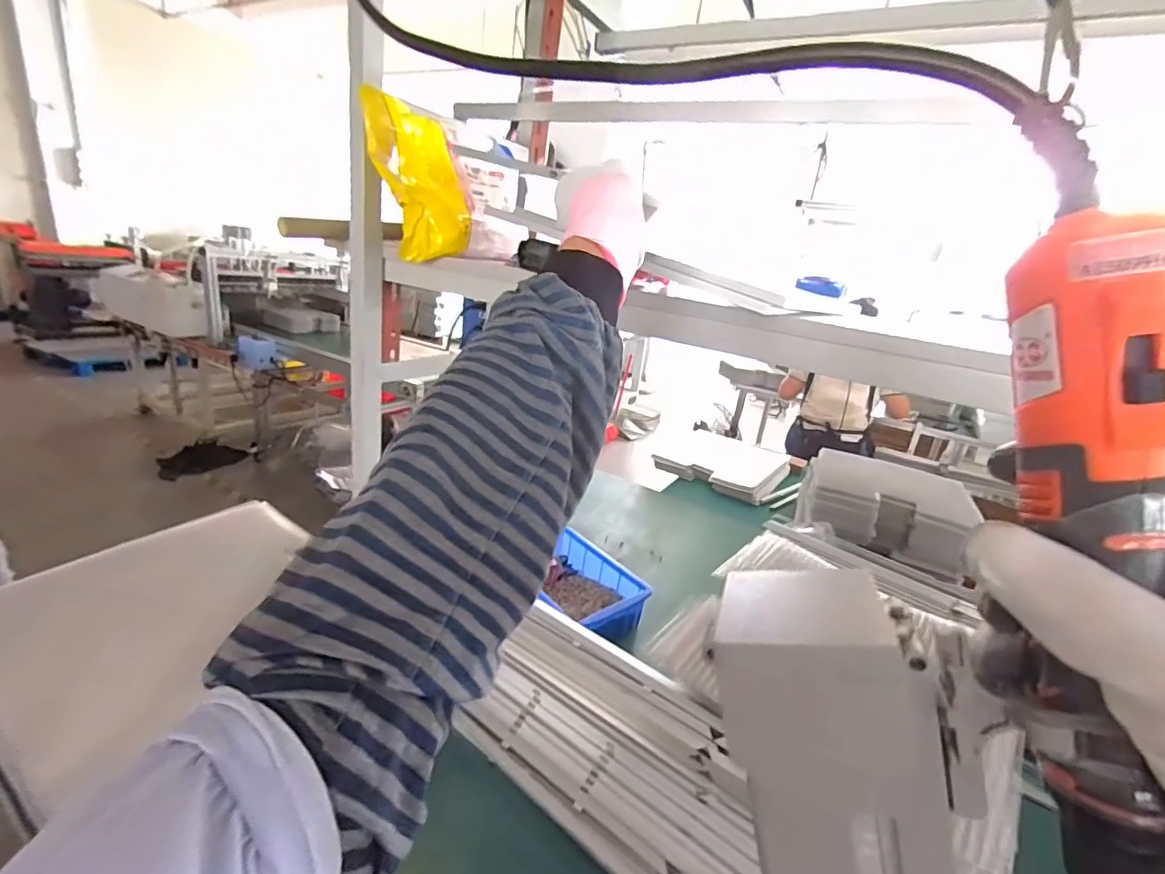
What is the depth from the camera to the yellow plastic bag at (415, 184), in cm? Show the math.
Opposite edges: (367, 84), (425, 263)
Real span across the line of sight ≈ 22.5 cm
Span in the image = √((425 - 367)² + (263 - 84)²) = 188 px
Focal length ≈ 510 px
Depth = focal length · real span / span in the image = 510 · 22.5 / 188 = 61.0 cm
